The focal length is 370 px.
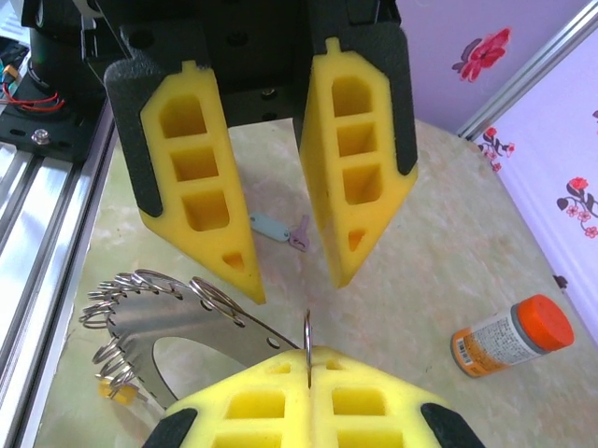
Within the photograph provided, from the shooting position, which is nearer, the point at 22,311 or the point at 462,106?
the point at 22,311

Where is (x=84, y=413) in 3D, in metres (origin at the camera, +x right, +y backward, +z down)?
(-0.137, -0.227, 0.119)

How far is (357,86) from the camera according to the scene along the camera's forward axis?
3.85 inches

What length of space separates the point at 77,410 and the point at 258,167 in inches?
11.56

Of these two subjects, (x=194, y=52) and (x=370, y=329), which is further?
(x=370, y=329)

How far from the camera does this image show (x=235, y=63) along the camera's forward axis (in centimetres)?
11.9

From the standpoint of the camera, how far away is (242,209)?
9.4 centimetres

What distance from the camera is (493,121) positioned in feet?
2.760

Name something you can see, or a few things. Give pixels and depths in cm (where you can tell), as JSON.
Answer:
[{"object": "keyring", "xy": [197, 287]}, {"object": "teal-headed key", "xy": [269, 227], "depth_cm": 38.8}]

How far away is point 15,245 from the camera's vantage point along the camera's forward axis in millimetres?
266

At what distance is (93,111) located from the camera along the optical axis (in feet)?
1.175

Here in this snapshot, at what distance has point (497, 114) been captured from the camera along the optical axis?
0.829 meters

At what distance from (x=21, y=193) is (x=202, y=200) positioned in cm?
27.8

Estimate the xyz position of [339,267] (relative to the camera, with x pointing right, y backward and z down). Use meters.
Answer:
(0.011, -0.104, 0.012)

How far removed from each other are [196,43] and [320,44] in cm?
3.1

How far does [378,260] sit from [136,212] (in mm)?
272

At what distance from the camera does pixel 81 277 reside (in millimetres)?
272

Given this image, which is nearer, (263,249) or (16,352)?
(16,352)
